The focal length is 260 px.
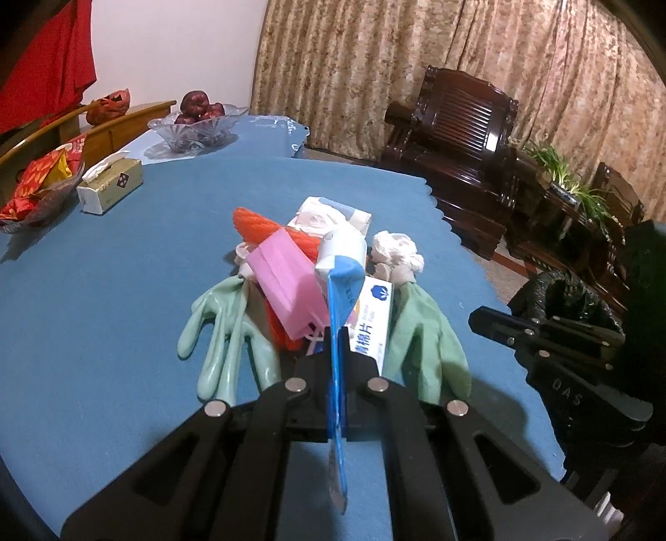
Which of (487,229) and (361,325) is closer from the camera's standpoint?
(361,325)

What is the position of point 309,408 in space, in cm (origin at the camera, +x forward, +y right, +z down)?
(7.2, -0.8, 4.2)

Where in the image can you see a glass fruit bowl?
(196,125)

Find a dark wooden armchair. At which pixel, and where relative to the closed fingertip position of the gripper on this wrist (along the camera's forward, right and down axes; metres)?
(454, 137), offset (1.322, 0.824, -0.970)

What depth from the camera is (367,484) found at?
0.13 metres

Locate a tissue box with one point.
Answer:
(110, 185)

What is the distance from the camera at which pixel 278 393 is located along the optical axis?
0.241 ft

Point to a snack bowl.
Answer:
(38,192)

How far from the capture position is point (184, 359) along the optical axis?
174mm

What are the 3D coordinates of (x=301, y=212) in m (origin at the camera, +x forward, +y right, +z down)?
(0.239, -0.032, -0.058)

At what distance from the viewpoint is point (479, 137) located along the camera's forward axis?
138.2cm

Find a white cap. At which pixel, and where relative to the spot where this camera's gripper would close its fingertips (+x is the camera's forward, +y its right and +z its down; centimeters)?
(344, 244), offset (0.1, 0.5, -5.0)

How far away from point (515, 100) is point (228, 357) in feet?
6.84

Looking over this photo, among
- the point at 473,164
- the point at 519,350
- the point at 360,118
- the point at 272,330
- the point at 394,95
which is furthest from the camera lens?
the point at 360,118

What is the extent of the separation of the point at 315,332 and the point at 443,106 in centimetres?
187.6

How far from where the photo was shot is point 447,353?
0.19 metres

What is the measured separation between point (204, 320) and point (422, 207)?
15.24 inches

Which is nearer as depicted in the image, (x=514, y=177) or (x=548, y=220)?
(x=514, y=177)

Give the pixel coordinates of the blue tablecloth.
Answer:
[104,291]

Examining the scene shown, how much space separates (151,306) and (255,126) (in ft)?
2.42

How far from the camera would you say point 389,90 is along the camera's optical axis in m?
1.64

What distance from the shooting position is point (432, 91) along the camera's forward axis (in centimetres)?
135.1

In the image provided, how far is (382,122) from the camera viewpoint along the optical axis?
1835 millimetres
